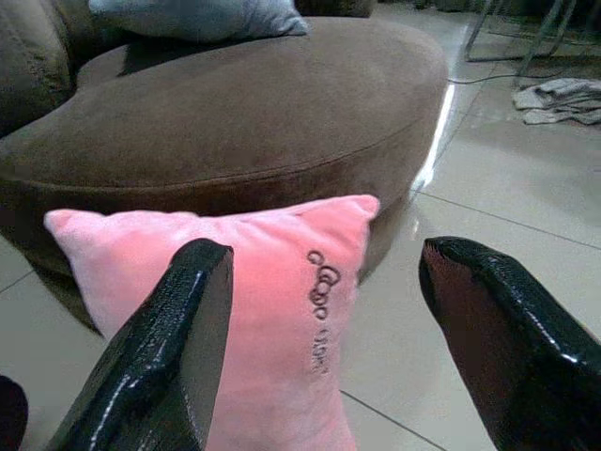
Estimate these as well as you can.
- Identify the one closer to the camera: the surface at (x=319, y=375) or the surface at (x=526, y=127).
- the surface at (x=319, y=375)
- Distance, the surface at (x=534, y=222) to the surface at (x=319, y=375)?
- 0.739 m
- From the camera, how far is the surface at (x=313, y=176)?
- 0.410 m
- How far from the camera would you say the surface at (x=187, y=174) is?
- 0.355 m
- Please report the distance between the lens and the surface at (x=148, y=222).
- 0.303 m
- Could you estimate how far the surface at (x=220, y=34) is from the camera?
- 0.500 m
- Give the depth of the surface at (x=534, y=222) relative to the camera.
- 0.860 m
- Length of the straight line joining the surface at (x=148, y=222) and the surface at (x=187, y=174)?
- 0.070 m
